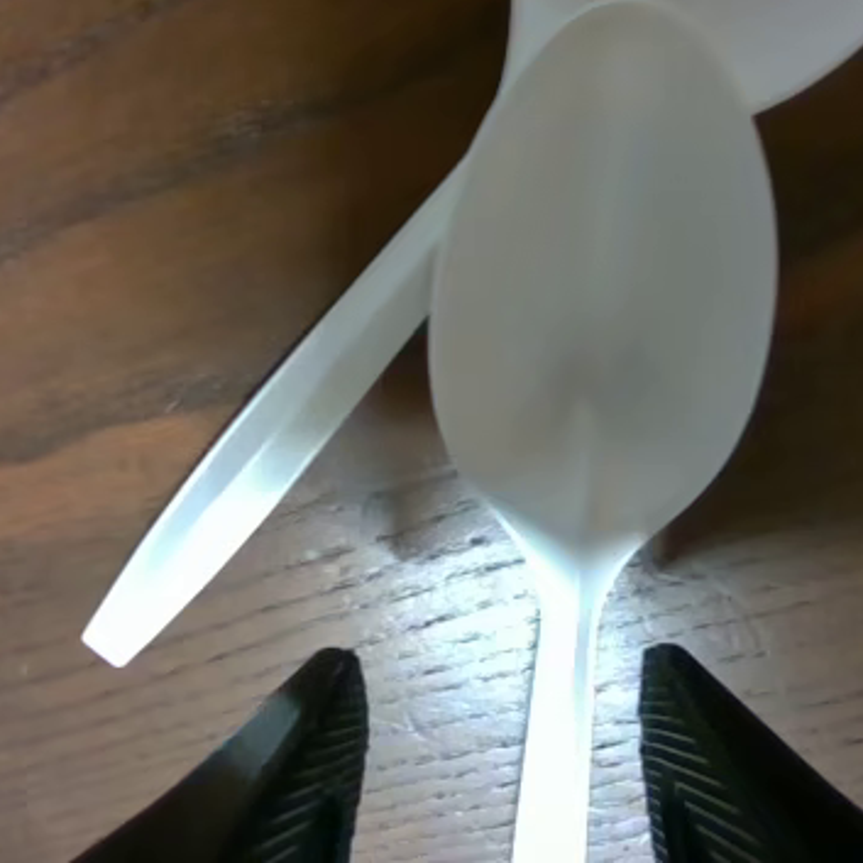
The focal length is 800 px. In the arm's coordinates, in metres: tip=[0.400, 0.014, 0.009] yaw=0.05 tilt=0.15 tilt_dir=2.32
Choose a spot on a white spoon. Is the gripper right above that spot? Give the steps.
White spoon: at (607, 267)
Going straight down, the gripper lands at: (502, 615)
Error right in the picture ~ 0.013 m
Error up in the picture ~ 0.051 m
Picture right, in the arm's axes = (cos(yaw), sin(yaw)) = (cos(0.05), sin(0.05)) = (0.999, 0.050)
Picture up, in the arm's axes = (-sin(yaw), cos(yaw)) = (-0.050, 0.999)
Move = error right * picture right + error up * picture up = 0.013 * (0.999, 0.050) + 0.051 * (-0.050, 0.999) = (0.010, 0.052) m
New position = tip + move = (0.400, 0.014) + (0.010, 0.052) = (0.410, 0.066) m
Distance to move = sqrt(0.010**2 + 0.052**2) = 0.053 m
Lined up (within 0.02 m)? 0.053 >= 0.02, so no
